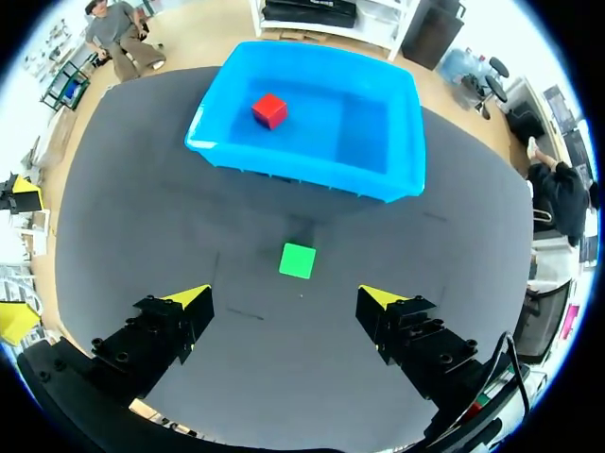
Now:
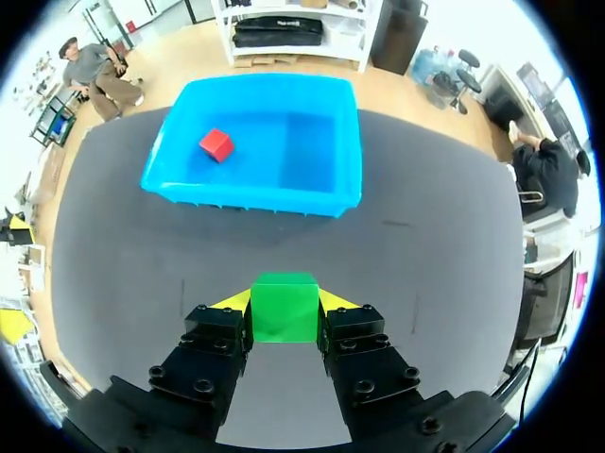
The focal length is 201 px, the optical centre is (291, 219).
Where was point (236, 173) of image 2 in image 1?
[288, 143]
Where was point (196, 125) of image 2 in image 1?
[242, 88]
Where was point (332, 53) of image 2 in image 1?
[364, 37]
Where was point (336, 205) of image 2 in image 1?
[396, 190]
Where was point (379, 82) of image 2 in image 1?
hidden
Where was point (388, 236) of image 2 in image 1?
[428, 227]
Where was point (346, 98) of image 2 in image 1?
[407, 87]
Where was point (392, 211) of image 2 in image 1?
[433, 204]
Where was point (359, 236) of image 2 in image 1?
[404, 223]
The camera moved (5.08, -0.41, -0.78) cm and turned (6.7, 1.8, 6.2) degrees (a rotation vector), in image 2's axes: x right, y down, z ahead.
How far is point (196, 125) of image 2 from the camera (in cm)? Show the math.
Match in image 1: (242, 88)
Lens distortion: too large to triangulate
Depth by eye ≈ 25.1 cm
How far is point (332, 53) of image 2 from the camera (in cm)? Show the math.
Match in image 1: (364, 37)
Lens distortion: too large to triangulate
Depth by eye ≈ 113.6 cm
